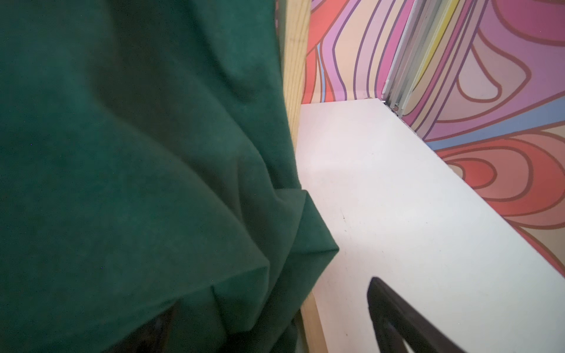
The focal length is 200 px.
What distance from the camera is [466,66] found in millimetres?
287

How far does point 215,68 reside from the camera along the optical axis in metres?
0.101

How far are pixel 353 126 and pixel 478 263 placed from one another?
21.9cm

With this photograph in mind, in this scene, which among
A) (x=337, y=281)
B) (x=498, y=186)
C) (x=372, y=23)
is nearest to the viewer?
(x=337, y=281)

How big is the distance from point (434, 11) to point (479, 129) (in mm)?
190

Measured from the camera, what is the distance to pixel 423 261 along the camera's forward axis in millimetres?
178

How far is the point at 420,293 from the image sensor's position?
16.1 centimetres

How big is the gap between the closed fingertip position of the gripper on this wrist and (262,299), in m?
0.016

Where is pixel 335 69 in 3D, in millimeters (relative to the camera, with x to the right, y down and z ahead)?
(124, -195, 388)

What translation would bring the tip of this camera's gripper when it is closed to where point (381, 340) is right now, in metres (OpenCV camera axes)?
(0.040, 0.012, -0.013)

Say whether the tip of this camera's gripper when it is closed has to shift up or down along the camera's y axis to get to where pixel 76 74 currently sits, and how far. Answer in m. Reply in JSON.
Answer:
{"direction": "up", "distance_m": 0.077}

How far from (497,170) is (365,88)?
0.251 meters

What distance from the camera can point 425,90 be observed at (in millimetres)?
363

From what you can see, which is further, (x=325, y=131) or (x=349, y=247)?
(x=325, y=131)

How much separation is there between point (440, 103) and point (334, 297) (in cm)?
35.7

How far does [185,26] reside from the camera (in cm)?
8.7

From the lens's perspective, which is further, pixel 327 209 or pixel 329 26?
pixel 329 26

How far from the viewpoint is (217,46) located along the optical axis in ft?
0.312

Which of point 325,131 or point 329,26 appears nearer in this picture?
point 325,131

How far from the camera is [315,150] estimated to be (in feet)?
0.954

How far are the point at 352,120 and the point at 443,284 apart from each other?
24.6 cm

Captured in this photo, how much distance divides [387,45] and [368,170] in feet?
0.858

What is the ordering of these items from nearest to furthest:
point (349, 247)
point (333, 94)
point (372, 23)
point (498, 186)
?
point (349, 247)
point (498, 186)
point (372, 23)
point (333, 94)

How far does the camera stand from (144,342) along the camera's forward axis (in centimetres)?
6.7

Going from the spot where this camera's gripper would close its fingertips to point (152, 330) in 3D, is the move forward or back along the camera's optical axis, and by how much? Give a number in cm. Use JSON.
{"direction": "back", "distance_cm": 2.5}

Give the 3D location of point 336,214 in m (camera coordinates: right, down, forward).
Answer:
(0.069, 0.039, 0.215)

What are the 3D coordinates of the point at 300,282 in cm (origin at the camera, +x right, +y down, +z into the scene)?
(1.9, 6.9, 13.7)
